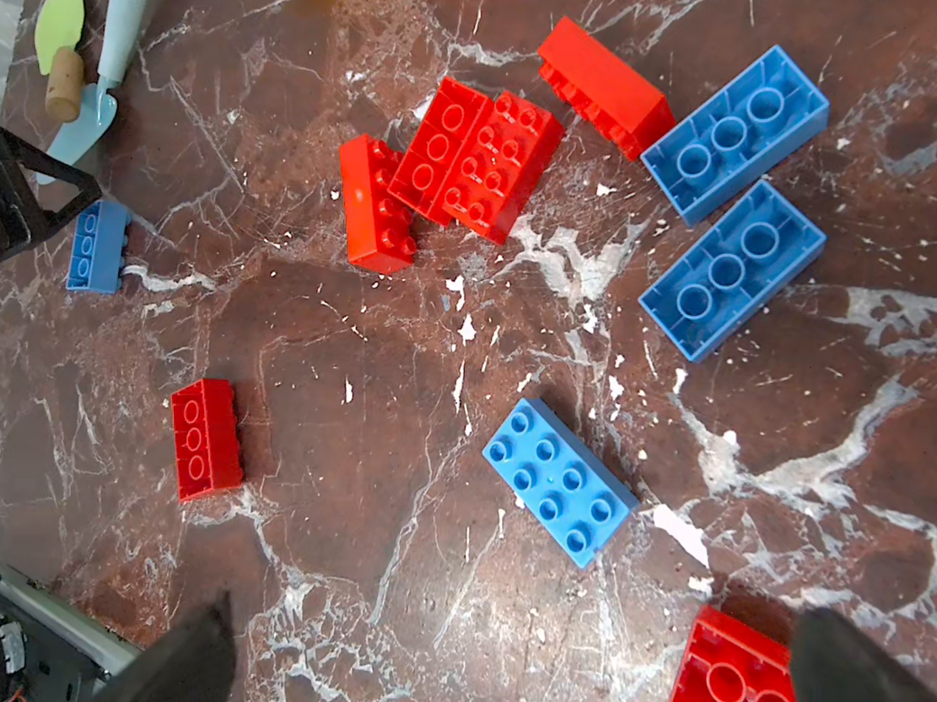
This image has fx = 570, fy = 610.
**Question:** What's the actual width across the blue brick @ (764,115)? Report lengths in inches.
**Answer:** Around 1.5in, I'd say.

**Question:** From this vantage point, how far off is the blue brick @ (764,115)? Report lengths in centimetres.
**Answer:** It's 23.3cm away.

